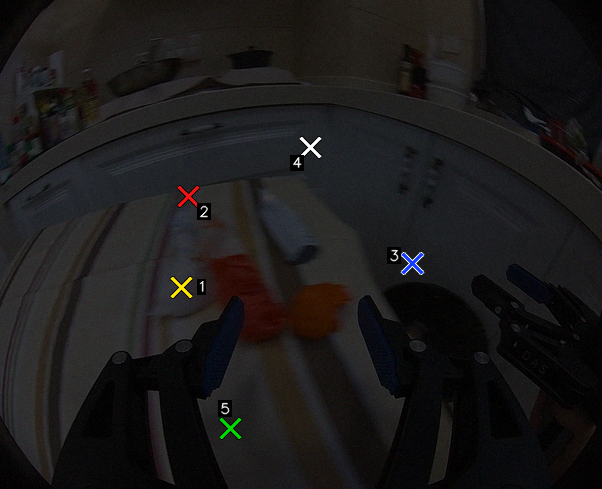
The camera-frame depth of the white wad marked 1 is eighteen centimetres.
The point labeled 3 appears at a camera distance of fifty-six centimetres.
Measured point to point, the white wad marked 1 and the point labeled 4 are sixty-seven centimetres apart.
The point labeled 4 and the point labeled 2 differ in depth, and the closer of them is the point labeled 2.
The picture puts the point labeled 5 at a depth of twelve centimetres.
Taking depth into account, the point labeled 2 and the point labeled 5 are thirty-seven centimetres apart.
